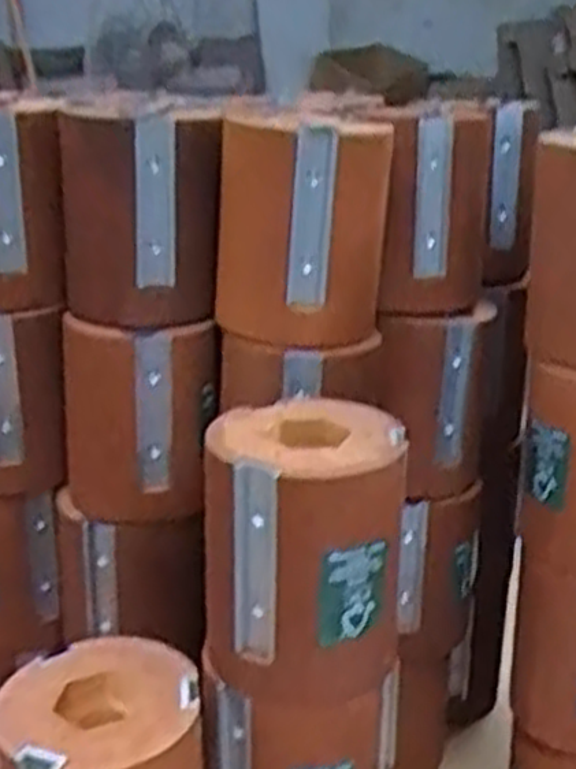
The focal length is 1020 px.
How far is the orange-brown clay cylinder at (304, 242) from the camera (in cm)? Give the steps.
Edge pixels: (304, 112), (304, 348)
True size ≈ 11.7 cm
Size in the image = 348 - 112 = 236 px
Depth = focal length × true size / size in the image = 1020 × 11.7 / 236 = 50.6 cm
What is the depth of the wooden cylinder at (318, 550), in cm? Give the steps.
Edge pixels: (306, 398), (306, 699)
True size ≈ 12.3 cm
Size in the image = 699 - 398 = 301 px
Depth = focal length × true size / size in the image = 1020 × 12.3 / 301 = 41.7 cm
